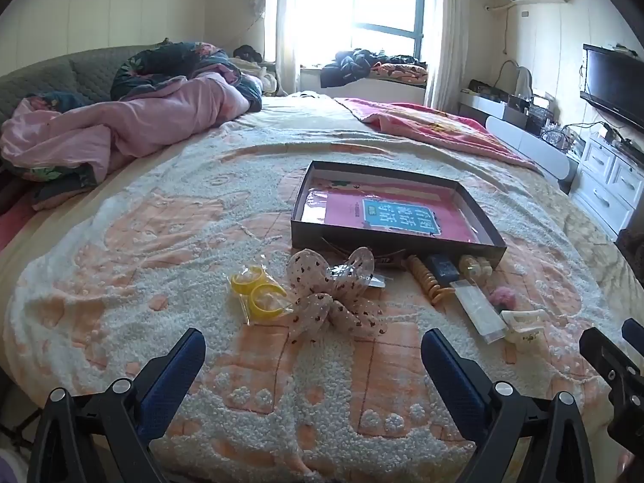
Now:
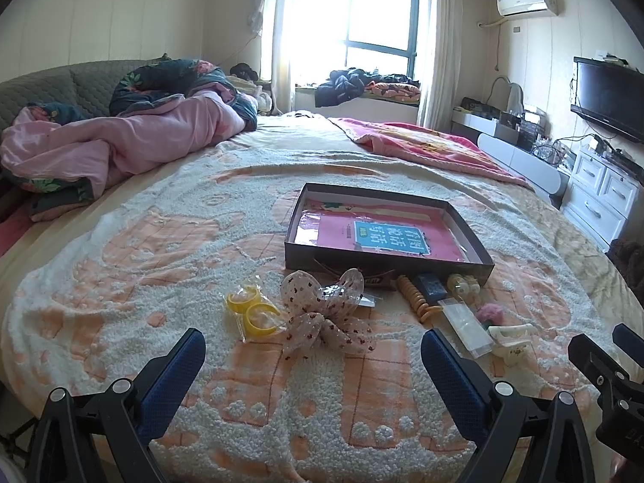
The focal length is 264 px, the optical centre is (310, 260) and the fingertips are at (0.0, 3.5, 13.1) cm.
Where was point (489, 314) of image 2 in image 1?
[502, 297]
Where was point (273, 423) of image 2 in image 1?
[279, 411]
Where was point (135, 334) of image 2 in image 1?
[136, 319]
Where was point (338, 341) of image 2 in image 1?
[347, 323]
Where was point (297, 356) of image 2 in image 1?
[304, 339]
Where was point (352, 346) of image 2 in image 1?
[362, 329]
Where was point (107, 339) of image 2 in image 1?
[108, 325]
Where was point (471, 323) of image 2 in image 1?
[483, 307]
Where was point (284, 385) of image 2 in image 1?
[290, 371]
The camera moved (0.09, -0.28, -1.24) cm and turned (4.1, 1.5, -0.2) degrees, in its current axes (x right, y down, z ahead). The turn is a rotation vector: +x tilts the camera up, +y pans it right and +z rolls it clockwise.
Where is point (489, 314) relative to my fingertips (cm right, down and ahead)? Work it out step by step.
In image 1: (502, 297)
Lens distortion: too large to triangulate
Depth by eye ≈ 25.0 cm
Right of the camera ≈ 20.8 cm
Down from the camera ≈ 6.2 cm
From the fingertips = (right, down, depth) - fingertips = (20.8, 6.2, 25.0) - (0.0, 3.5, 13.1) = (20.8, 2.7, 11.9) cm
Between the fingers? no
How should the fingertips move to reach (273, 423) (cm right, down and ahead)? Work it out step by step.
In image 1: (279, 411)
Lens distortion: too large to triangulate
Depth by eye ≈ 17.5 cm
Right of the camera ≈ -2.9 cm
Down from the camera ≈ 12.6 cm
From the fingertips = (right, down, depth) - fingertips = (-2.9, 12.6, 17.5) - (0.0, 3.5, 13.1) = (-2.9, 9.1, 4.4) cm
Between the fingers? no
